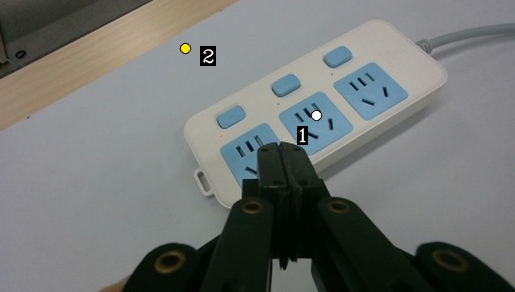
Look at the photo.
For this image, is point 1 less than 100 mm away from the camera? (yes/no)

No.

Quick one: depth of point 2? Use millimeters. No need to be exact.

243 mm.

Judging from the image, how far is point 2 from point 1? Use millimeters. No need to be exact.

149 mm.

